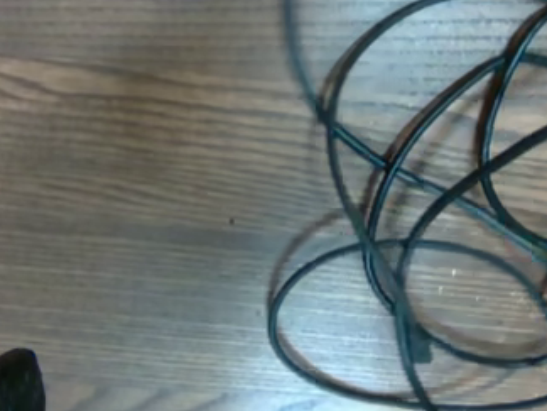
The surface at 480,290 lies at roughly 27.3 centimetres from the camera.
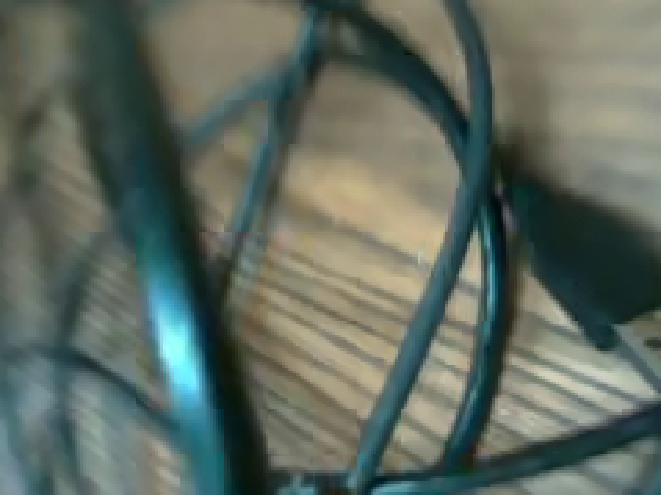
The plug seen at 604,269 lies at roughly 15.3 centimetres from the camera.
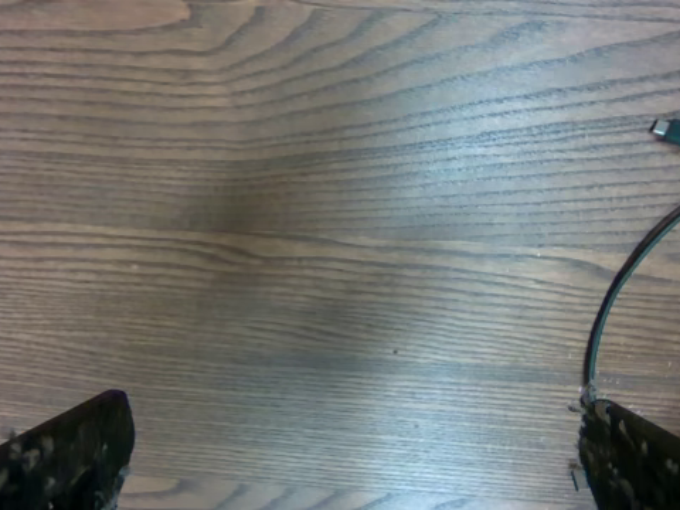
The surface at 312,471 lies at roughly 29.3 centimetres from the camera.
